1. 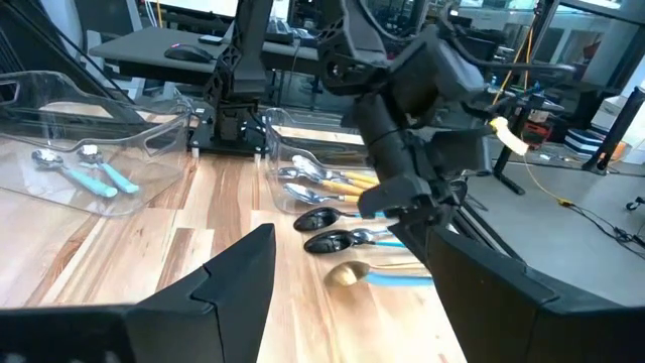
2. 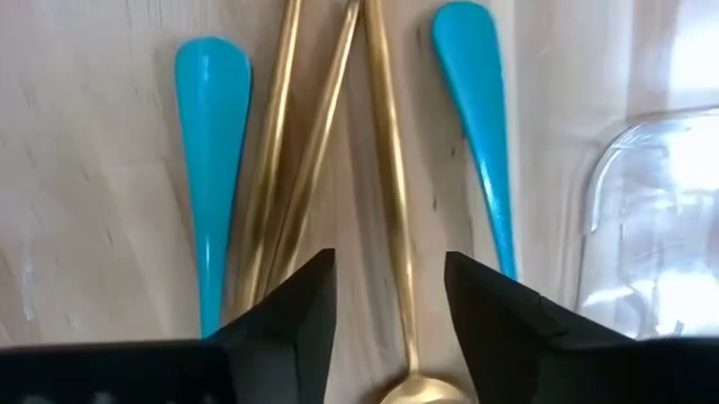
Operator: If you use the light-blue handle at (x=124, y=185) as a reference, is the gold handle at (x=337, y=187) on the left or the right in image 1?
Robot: Right
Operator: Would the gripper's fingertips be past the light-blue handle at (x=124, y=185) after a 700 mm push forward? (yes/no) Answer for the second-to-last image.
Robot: Yes
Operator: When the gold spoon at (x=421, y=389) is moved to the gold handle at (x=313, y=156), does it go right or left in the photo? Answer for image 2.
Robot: Left
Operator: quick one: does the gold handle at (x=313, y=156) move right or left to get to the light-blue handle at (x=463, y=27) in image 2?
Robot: Right
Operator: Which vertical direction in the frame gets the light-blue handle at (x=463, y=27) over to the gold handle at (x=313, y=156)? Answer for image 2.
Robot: Down
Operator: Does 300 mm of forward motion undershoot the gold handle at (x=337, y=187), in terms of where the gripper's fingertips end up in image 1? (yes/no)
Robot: Yes
